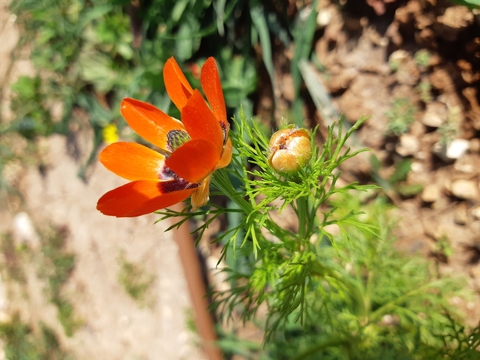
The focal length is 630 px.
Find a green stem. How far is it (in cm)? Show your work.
Pixel: (303, 217)
Edge pixels: (302, 196), (304, 241)
Span in the image = sqrt((304 - 302)**2 + (241 - 196)**2) = 45 px
Physical span ~ 1.1 cm
Depth = focal length * physical span / span in the image = 630 * 1.1 / 45 = 15.4 cm
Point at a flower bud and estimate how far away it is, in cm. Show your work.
Pixel: (289, 150)
Edge pixels: (276, 171), (304, 129)
Span in the image = sqrt((304 - 276)**2 + (171 - 129)**2) = 50 px
Physical span ~ 1.1 cm
Depth = focal length * physical span / span in the image = 630 * 1.1 / 50 = 13.9 cm
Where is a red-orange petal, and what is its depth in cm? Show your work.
Pixel: (140, 199)
Edge pixels: (96, 204), (194, 189)
Span in the image = sqrt((194 - 96)**2 + (204 - 189)**2) = 99 px
Physical span ~ 2.1 cm
Depth = focal length * physical span / span in the image = 630 * 2.1 / 99 = 13.4 cm
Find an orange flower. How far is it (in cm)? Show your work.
Pixel: (175, 147)
Edge pixels: (121, 215), (218, 74)
Span in the image = sqrt((218 - 121)**2 + (215 - 74)**2) = 171 px
Physical span ~ 3.7 cm
Depth = focal length * physical span / span in the image = 630 * 3.7 / 171 = 13.6 cm
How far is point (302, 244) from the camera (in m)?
0.161
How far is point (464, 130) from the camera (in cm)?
21.1
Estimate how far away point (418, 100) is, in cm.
21.8
